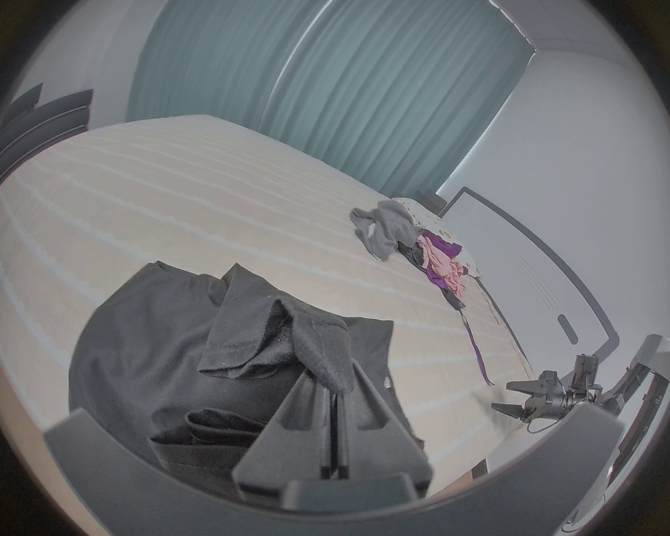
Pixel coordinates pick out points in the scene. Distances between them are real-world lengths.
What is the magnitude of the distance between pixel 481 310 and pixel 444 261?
358 millimetres

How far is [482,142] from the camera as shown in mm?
1121

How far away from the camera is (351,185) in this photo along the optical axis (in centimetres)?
97.1

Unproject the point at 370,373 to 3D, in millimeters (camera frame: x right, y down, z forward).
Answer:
(46, 134, 208)

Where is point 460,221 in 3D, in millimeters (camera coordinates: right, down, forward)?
(955, -354, 1185)

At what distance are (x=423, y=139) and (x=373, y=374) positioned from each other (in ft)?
5.83

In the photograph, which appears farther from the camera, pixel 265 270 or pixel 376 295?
pixel 376 295

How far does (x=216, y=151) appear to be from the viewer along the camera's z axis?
17.69 inches

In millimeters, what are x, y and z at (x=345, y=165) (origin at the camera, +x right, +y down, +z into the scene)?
(100, -882, 1422)

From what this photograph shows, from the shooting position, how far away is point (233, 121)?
111.2 cm

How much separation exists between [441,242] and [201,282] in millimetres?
674

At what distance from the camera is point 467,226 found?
1119 millimetres

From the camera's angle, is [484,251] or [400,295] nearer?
[400,295]

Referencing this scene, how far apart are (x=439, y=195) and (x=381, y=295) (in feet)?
5.50

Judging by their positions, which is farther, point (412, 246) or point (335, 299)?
point (412, 246)

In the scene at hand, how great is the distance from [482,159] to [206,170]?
185.1cm

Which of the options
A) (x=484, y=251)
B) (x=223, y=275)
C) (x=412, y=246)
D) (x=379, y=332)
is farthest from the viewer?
(x=484, y=251)

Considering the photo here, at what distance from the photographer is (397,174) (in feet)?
4.88

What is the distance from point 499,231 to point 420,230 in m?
0.78

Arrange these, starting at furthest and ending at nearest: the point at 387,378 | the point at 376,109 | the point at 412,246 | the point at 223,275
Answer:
the point at 376,109, the point at 412,246, the point at 387,378, the point at 223,275

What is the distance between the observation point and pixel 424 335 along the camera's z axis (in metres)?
0.33

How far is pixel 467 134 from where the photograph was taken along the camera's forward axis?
3.855 feet

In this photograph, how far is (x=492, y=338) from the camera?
512 millimetres
